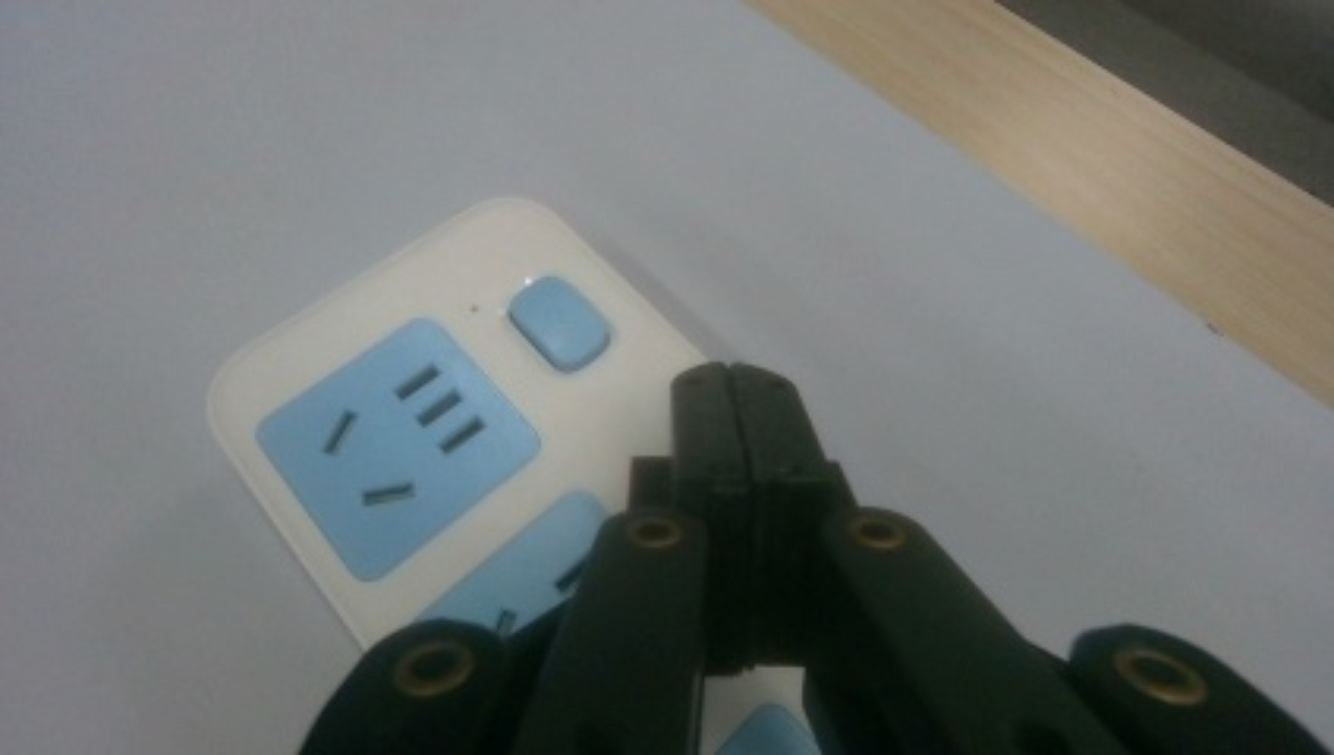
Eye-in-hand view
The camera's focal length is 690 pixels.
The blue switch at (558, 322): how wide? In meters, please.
It measures about 0.012 meters.
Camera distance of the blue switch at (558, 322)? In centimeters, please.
Roughly 12.2 centimeters.
